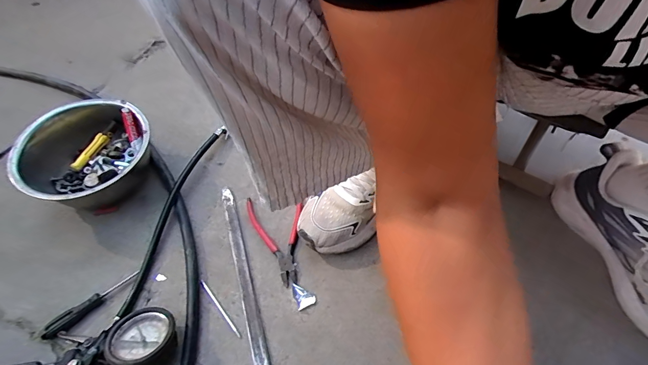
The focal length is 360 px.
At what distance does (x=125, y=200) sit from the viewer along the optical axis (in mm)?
541

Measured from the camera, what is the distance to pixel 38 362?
40.9 centimetres

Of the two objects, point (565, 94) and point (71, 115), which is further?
point (71, 115)

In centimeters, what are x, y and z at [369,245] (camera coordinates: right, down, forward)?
(6.4, 9.0, 51.5)

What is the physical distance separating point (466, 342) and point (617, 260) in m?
0.37

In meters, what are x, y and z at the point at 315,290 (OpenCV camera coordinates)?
(-0.012, 0.144, 0.481)

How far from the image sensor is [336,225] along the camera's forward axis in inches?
18.97

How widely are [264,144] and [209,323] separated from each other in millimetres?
272

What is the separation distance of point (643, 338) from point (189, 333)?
54.6 cm

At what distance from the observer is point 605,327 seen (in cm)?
44.5

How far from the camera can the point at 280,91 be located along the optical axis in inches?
9.71

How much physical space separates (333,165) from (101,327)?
362 mm

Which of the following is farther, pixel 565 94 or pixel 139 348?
pixel 139 348

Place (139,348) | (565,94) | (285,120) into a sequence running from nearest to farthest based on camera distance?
(285,120), (565,94), (139,348)

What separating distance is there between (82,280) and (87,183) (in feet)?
0.46

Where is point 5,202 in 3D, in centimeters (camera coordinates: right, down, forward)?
(-46.5, 2.9, 52.9)

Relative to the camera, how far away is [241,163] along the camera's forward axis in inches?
23.66

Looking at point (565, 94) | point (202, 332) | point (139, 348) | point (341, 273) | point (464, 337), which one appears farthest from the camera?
point (341, 273)

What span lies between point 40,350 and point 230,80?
43.1 centimetres

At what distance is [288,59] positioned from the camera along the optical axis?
214 mm

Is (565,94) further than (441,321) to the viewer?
Yes

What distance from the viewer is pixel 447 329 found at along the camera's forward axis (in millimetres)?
223

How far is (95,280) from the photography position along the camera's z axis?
1.579 ft
